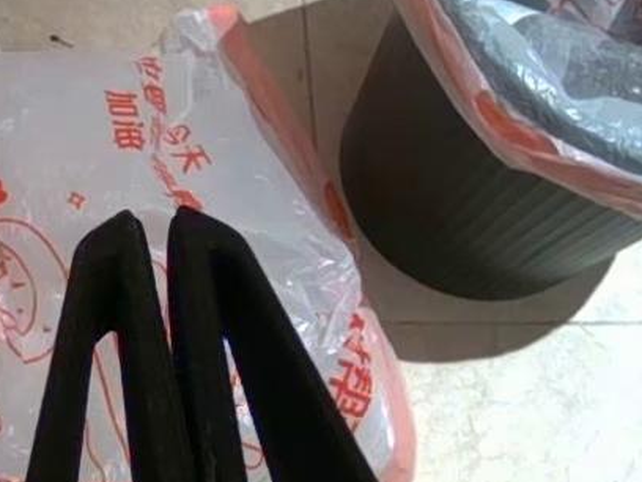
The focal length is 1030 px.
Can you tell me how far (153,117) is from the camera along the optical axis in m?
0.66

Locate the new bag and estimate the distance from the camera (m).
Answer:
(68,183), 0.601 m

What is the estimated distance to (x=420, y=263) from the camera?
0.74m

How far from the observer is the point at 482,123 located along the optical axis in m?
0.52

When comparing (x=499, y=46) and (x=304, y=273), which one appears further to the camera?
(x=304, y=273)

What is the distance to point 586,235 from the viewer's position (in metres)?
0.64

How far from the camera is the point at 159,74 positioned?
0.69 metres

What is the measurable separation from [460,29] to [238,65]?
10.97 inches

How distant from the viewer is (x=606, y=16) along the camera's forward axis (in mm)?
664

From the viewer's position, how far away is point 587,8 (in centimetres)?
65.8

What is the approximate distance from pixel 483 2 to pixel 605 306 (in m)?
0.34

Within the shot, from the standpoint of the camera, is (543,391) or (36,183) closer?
(36,183)

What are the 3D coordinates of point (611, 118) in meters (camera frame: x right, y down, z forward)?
(0.127, -0.055, 0.524)

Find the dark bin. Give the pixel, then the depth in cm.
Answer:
(458, 215), 65.8 cm

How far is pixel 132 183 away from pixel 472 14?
217 mm

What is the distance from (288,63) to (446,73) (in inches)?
12.34

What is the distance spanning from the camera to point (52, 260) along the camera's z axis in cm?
60.2

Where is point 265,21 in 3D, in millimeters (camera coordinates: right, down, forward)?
(-48, -173, 836)
